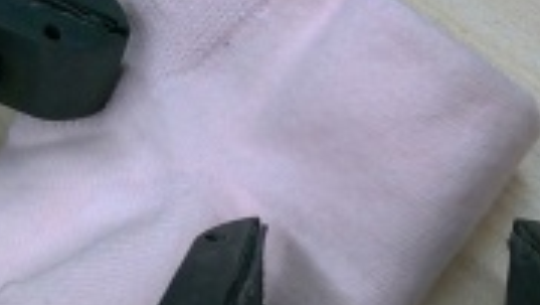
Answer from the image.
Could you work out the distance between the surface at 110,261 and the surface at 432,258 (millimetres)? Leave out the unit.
50
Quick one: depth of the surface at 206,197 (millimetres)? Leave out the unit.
106
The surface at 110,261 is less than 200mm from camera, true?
Yes
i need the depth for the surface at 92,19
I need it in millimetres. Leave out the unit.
119
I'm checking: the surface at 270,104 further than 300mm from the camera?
No
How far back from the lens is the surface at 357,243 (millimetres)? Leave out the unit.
105
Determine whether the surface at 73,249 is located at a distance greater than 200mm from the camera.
No
